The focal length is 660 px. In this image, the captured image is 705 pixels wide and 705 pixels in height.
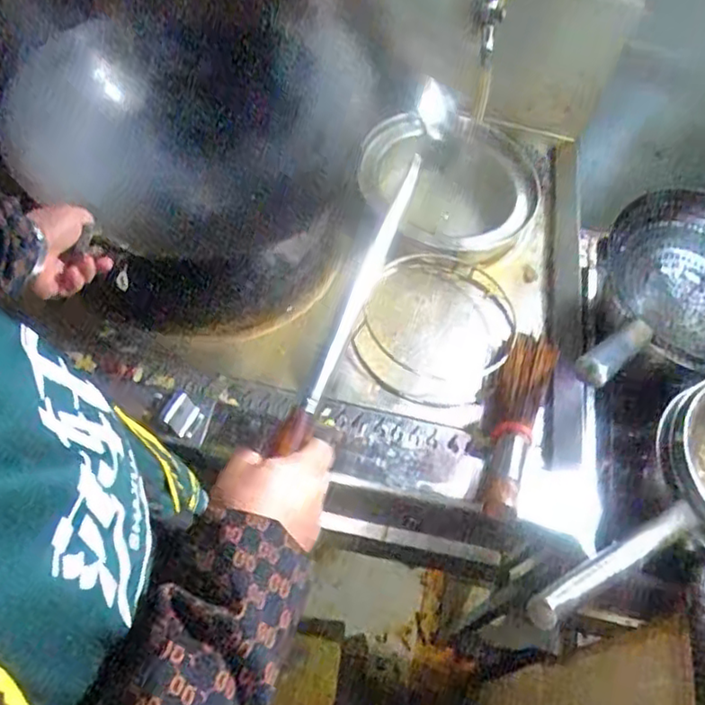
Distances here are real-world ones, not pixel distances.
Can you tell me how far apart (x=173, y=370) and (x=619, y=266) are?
0.71m

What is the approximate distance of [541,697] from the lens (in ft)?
4.33

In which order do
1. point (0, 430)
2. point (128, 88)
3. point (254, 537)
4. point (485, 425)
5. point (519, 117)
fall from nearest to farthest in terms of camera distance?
1. point (0, 430)
2. point (254, 537)
3. point (485, 425)
4. point (128, 88)
5. point (519, 117)

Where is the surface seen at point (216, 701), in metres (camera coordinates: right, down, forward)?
(-0.074, 0.190, 0.361)

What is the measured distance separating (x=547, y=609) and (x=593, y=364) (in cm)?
26.6

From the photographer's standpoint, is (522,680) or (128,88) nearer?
(128,88)

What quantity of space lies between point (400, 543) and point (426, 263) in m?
0.45

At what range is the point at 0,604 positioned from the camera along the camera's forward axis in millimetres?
280

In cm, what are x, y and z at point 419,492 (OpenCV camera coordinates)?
(8.5, 17.8, 84.4)

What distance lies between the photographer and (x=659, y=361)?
3.053 feet

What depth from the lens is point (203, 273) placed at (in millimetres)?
1013

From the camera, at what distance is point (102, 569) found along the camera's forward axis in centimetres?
35.2

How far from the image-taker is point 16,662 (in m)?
0.29

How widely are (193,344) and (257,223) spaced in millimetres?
203

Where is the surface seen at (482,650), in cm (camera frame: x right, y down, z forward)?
(28.1, 64.5, 143.4)

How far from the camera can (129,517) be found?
0.38m

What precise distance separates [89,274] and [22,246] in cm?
10.5

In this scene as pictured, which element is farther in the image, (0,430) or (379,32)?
(379,32)

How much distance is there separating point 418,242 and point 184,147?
1.263ft

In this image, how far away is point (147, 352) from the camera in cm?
94.9

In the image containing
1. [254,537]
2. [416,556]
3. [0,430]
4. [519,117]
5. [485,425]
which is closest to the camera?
[0,430]

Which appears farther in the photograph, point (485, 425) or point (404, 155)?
point (404, 155)

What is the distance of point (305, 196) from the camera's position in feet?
3.11
